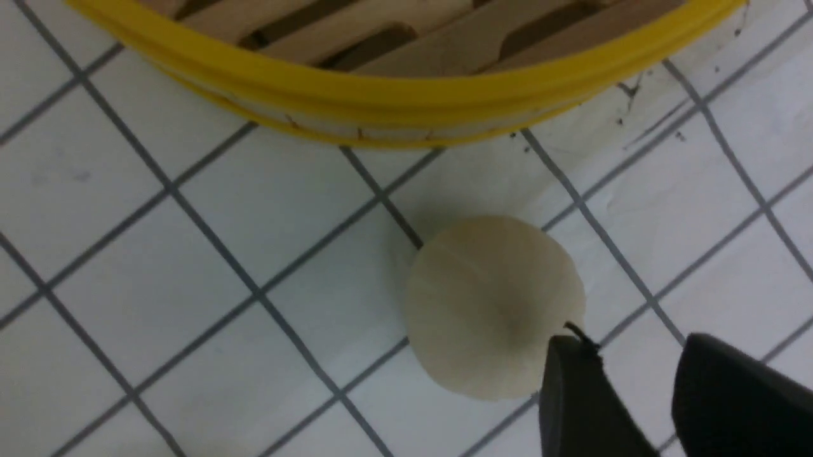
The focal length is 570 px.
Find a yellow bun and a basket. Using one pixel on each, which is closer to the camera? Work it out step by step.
Yellow bun: at (495, 289), depth ≈ 14.7 cm
Basket: at (340, 108), depth ≈ 11.5 cm
Comparison: 11.5 < 14.7
Closer to the camera: basket
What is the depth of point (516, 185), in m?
0.182
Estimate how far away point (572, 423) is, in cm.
8.7
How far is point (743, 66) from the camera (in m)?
0.185
